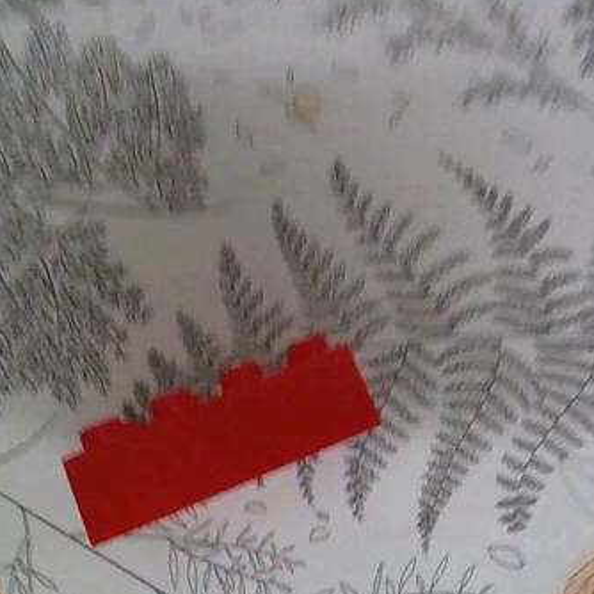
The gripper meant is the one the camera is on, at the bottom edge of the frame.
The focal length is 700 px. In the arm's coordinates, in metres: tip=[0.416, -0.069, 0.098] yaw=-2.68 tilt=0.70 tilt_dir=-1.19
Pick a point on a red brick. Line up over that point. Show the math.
Red brick: pixel (219, 438)
Where the gripper would land: (306, 539)
Offset right in the picture ~ -0.019 m
Offset up in the picture ~ 0.022 m
Picture right, in the arm's axes = (cos(yaw), sin(yaw)) = (cos(-2.68), sin(-2.68)) = (-0.895, -0.445)
Picture up, in the arm's axes = (-sin(yaw), cos(yaw)) = (0.445, -0.895)
Move = offset right * picture right + offset up * picture up = -0.019 * (-0.895, -0.445) + 0.022 * (0.445, -0.895) = (0.027, -0.011) m
New position = tip + move = (0.416, -0.069) + (0.027, -0.011) = (0.443, -0.080) m
Distance to move = sqrt(0.027**2 + (-0.011)**2) = 0.029 m
Lined up before the move (within 0.02 m)? 0.029 >= 0.02, so no
